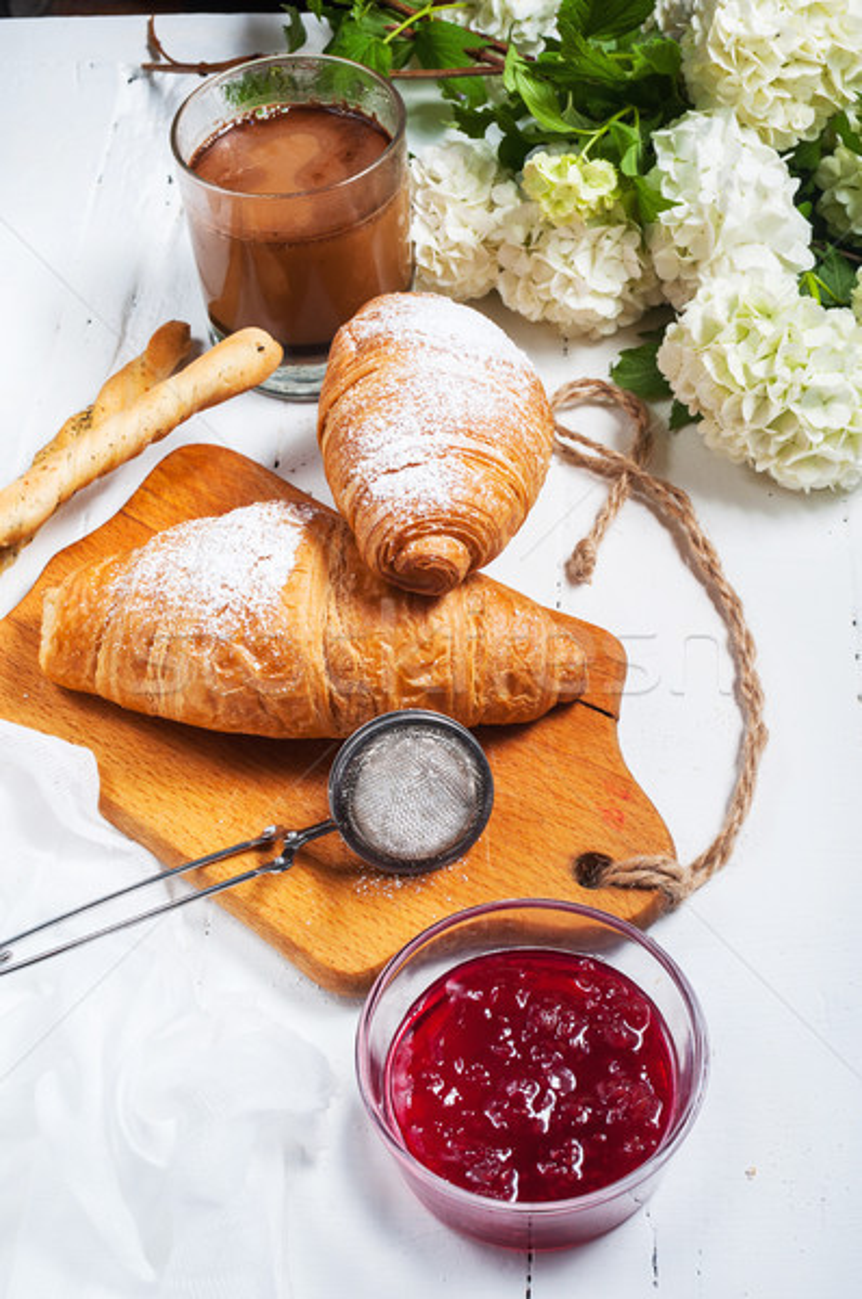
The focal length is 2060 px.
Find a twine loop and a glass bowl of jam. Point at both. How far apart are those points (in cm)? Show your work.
Twine loop: at (720, 596), depth ≈ 61.1 cm
Glass bowl of jam: at (531, 1068), depth ≈ 49.9 cm
Difference across the image ≈ 13.2 cm
Depth difference = 61.1 - 49.9 = 11.2 cm
Total distance = sqrt(difference across the image^2 + depth difference^2) = sqrt(13.2^2 + 11.2^2) = 17.3 cm
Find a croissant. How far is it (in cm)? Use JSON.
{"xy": [295, 631], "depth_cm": 56.3}
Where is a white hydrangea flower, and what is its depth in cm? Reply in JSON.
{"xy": [722, 206], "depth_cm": 63.0}
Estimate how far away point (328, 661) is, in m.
0.565
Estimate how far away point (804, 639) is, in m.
0.602
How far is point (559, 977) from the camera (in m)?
0.514
